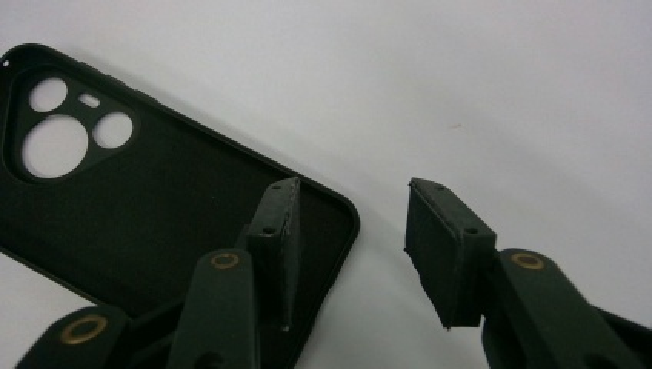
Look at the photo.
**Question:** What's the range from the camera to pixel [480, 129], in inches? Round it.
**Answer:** Roughly 6 inches.

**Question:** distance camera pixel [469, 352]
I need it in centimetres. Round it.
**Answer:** Roughly 13 centimetres.

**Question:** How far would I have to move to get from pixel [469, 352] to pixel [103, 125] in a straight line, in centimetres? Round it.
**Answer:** Roughly 18 centimetres.

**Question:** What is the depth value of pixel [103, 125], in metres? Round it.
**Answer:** Roughly 0.15 metres.

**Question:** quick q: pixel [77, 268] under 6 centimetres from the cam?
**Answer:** No.

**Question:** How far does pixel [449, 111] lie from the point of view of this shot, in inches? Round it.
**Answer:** Roughly 6 inches.

